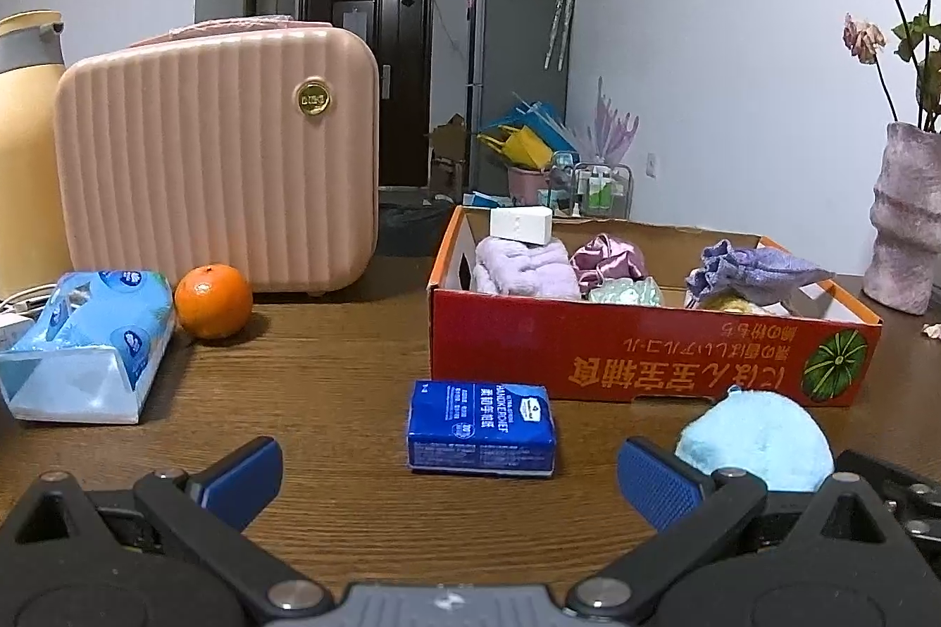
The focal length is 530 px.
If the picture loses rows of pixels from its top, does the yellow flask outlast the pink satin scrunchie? No
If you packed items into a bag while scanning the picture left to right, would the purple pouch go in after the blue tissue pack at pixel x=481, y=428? Yes
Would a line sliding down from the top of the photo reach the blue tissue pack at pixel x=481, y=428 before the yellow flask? No
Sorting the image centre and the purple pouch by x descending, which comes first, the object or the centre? The object
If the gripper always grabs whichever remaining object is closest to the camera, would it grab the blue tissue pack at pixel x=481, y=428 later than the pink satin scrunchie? No
